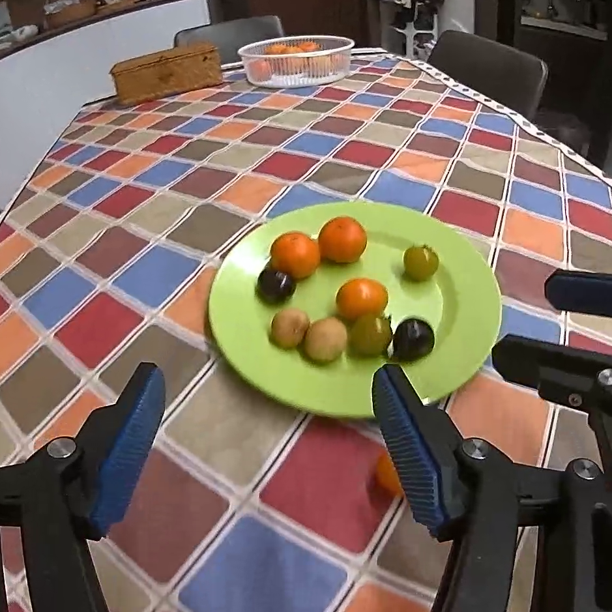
Prompt: Which has the larger depth value, the orange fruit seen at (x=292, y=252) or the white basket? Format: JSON
Response: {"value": "white basket"}

Prompt: Can you tell me which is farther away, the wicker box seen at (x=191, y=67) or the green plate? Format: JSON
Response: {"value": "wicker box"}

Prompt: the orange fruit seen at (x=292, y=252) how wide
Give it in centimetres. Format: JSON
Response: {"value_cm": 4.0}

